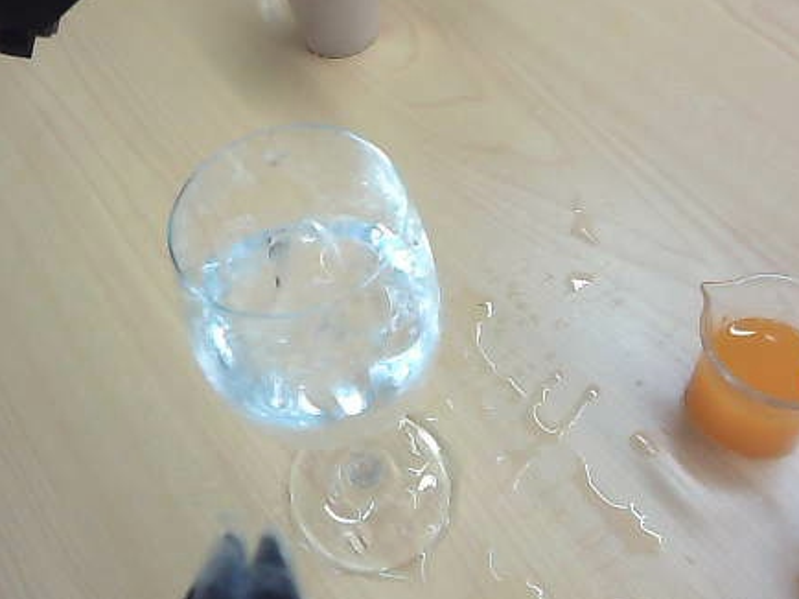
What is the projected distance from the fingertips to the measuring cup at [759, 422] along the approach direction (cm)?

18.7 cm.

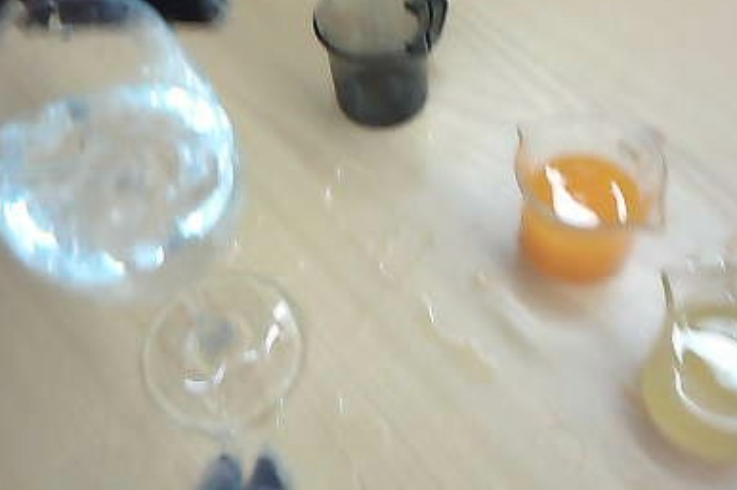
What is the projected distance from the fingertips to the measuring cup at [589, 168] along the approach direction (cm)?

25.5 cm.

